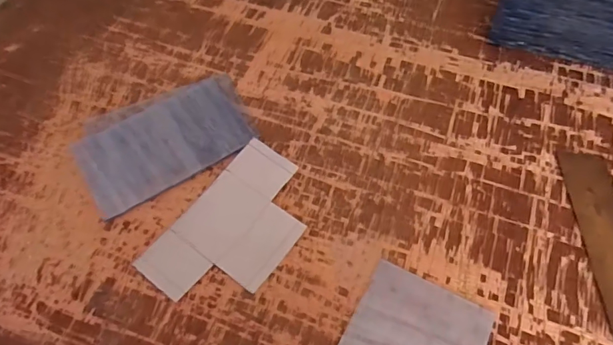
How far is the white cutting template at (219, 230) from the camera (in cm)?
42.5
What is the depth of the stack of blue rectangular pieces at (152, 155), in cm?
48.9
